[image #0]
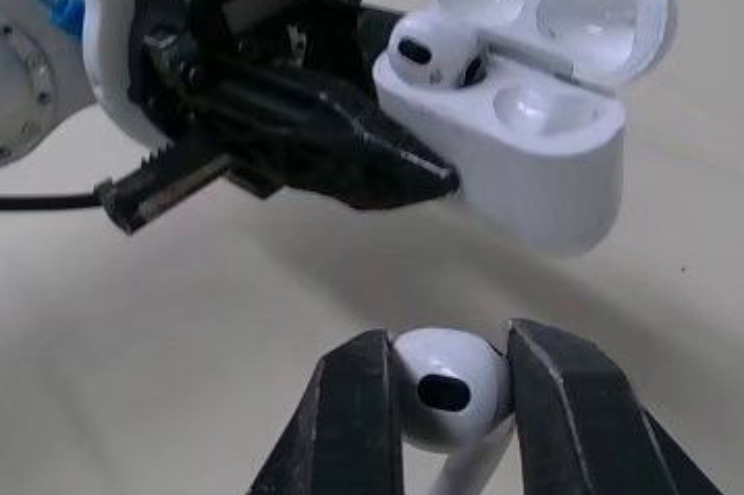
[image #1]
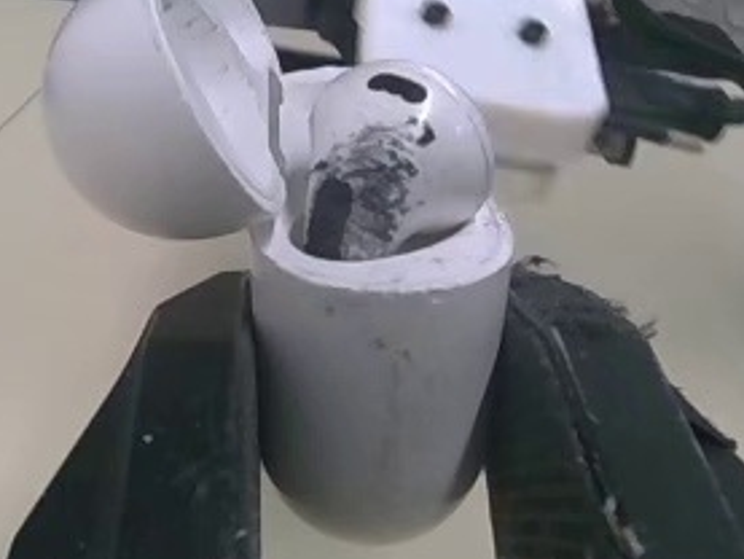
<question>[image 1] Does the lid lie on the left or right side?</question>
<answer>left</answer>
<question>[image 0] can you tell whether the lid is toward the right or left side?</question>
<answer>right</answer>
